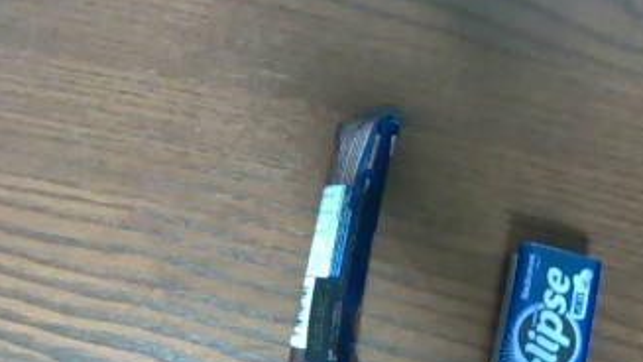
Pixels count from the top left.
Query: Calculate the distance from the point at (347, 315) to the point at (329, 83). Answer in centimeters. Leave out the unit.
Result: 11.8
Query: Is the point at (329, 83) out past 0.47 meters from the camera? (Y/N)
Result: N
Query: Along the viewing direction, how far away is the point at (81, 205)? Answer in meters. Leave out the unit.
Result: 0.305
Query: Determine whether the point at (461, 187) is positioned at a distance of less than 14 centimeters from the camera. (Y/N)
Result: N
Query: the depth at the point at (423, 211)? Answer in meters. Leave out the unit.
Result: 0.309
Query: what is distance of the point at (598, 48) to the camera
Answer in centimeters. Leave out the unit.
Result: 33.5
